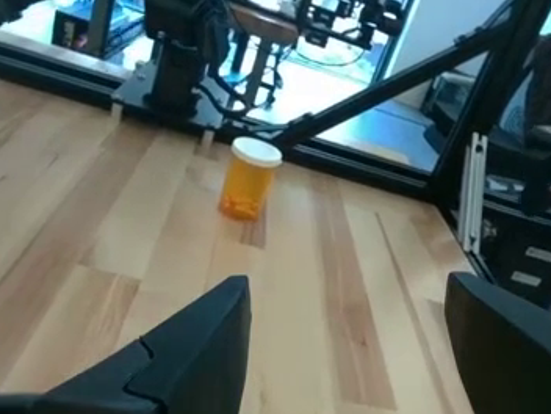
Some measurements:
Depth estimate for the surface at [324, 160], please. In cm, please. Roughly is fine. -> Approx. 63 cm
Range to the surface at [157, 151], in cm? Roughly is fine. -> Approx. 54 cm
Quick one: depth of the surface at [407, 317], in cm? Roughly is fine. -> Approx. 41 cm
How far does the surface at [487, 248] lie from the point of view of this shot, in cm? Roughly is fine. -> Approx. 68 cm
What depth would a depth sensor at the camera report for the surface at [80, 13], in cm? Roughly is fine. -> Approx. 236 cm
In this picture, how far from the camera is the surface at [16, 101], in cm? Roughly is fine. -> Approx. 54 cm
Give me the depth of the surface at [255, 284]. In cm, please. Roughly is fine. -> Approx. 39 cm
